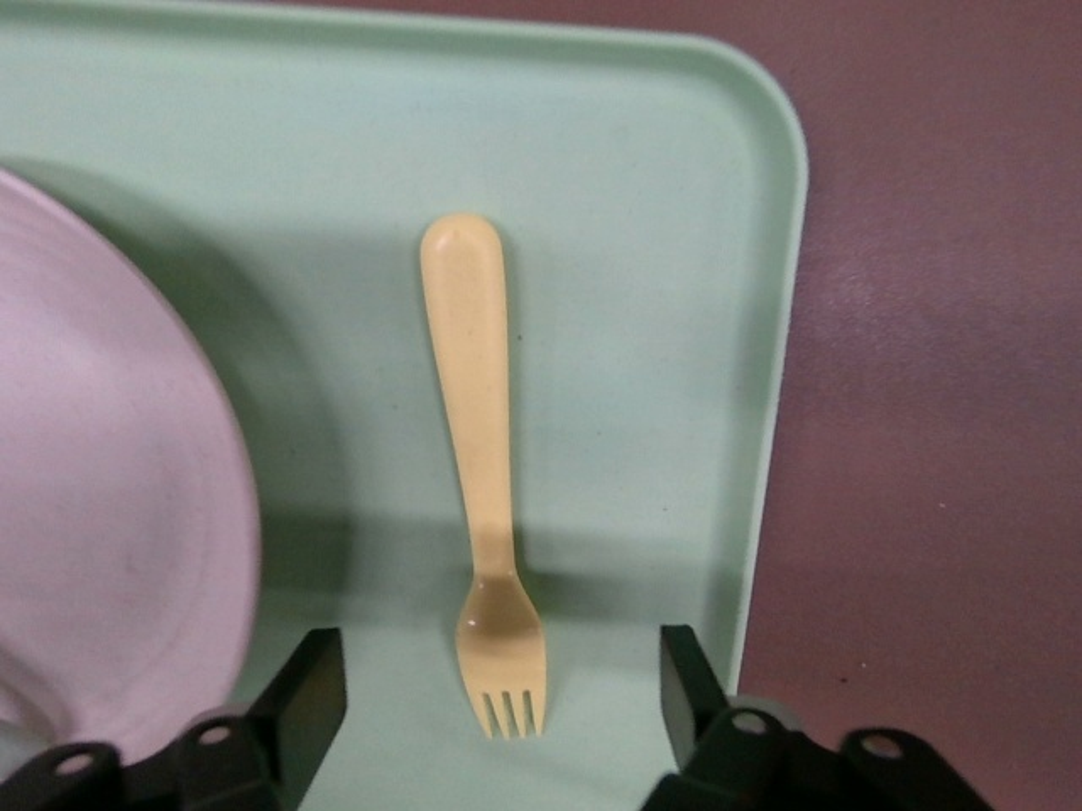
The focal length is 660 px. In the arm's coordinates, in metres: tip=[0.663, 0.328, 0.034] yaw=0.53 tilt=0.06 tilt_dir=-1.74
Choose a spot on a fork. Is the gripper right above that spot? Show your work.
Fork: pixel (497, 634)
Where the gripper would land: (509, 605)
Error right in the image: about -0.002 m
Error up in the image: about -0.008 m
Image right, in the arm's axes = (cos(yaw), sin(yaw)) = (cos(0.53), sin(0.53)) = (0.863, 0.506)
Image up, in the arm's axes = (-sin(yaw), cos(yaw)) = (-0.506, 0.863)
Move = error right * image right + error up * image up = -0.002 * (0.863, 0.506) + (-0.008) * (-0.506, 0.863) = (0.002, -0.008) m
Target = tip + move = (0.663, 0.328) + (0.002, -0.008) = (0.665, 0.320) m
Length of the move = sqrt(0.002^2 + (-0.008)^2) = 0.008 m
Lined up (within 0.02 m)? 0.008 < 0.02, so yes
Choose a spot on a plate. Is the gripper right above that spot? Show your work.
Plate: pixel (129, 539)
Where the gripper would land: (509, 605)
Error right in the image: about -0.111 m
Error up in the image: about 0.018 m
Image right, in the arm's axes = (cos(yaw), sin(yaw)) = (cos(0.53), sin(0.53)) = (0.863, 0.506)
Image up, in the arm's axes = (-sin(yaw), cos(yaw)) = (-0.506, 0.863)
Move = error right * image right + error up * image up = -0.111 * (0.863, 0.506) + 0.018 * (-0.506, 0.863) = (-0.105, -0.041) m
Target = tip + move = (0.663, 0.328) + (-0.105, -0.041) = (0.558, 0.287) m
Length of the move = sqrt((-0.105)^2 + (-0.041)^2) = 0.113 m
Lined up (within 0.02 m)? 0.113 >= 0.02, so no
